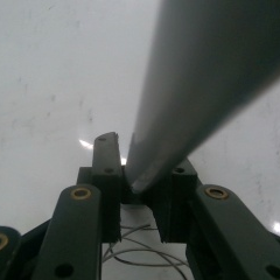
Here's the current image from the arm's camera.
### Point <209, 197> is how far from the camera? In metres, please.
0.072

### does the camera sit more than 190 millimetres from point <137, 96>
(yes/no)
no

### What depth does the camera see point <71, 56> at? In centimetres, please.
15.5

